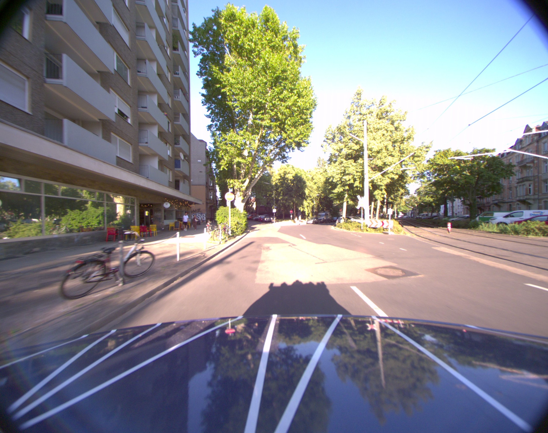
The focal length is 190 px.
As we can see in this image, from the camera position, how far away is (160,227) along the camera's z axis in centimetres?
1877

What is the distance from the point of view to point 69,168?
7572mm

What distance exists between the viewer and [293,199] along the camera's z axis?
137ft

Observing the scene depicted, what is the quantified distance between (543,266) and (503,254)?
204cm

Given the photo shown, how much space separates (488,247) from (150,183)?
67.4 ft

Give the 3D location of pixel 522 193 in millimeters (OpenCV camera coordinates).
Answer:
(53039, -5325, 41296)

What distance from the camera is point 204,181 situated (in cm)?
4211

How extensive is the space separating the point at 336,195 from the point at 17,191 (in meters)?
24.5

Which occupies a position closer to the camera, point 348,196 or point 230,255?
point 230,255

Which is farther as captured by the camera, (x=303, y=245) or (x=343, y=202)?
(x=343, y=202)

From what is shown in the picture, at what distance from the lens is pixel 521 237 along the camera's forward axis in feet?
41.6

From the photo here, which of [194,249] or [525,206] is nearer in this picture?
[194,249]

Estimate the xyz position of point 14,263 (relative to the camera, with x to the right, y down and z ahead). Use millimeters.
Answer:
(-8794, 1501, 6481)

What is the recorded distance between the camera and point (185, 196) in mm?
21542

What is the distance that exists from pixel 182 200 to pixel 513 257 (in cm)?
2586

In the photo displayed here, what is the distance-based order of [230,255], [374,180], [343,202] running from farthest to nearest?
[343,202], [374,180], [230,255]

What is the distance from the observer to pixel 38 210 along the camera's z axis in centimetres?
771

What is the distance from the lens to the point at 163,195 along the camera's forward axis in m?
17.3

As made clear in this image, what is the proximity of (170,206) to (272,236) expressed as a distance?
13492mm

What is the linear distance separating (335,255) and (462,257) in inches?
192

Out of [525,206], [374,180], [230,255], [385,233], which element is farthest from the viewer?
[525,206]

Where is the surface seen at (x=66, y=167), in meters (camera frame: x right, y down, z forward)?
(-7.99, -1.97, 7.35)

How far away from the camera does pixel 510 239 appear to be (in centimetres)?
1287
